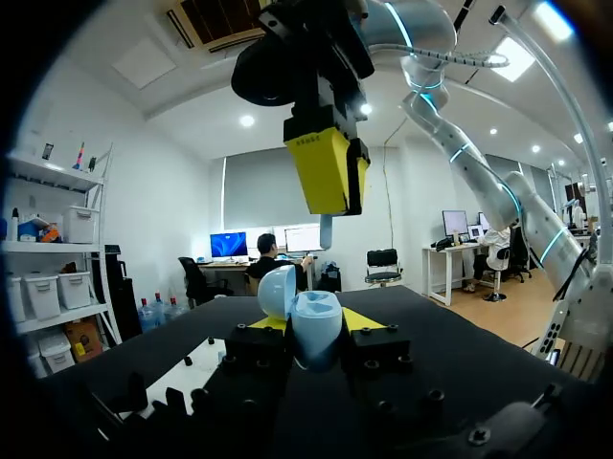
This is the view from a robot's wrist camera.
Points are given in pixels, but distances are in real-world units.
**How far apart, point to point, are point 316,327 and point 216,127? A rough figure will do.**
Approximately 2.8 meters.

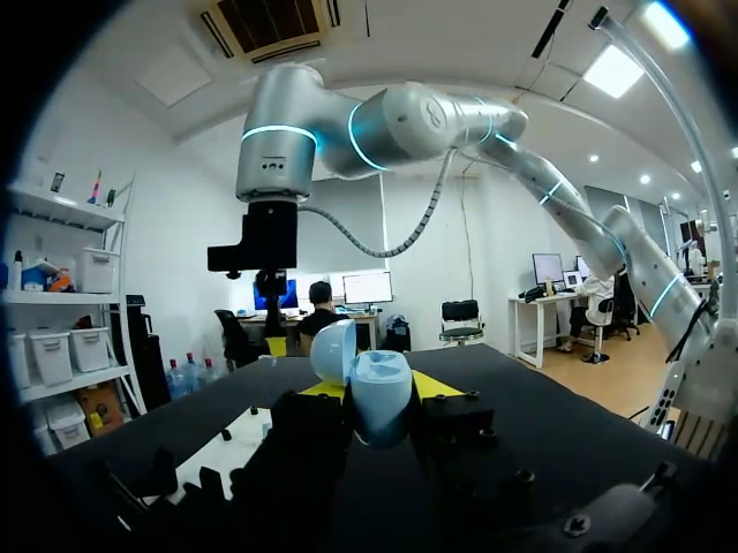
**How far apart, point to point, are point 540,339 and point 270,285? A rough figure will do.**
Approximately 2.5 meters.

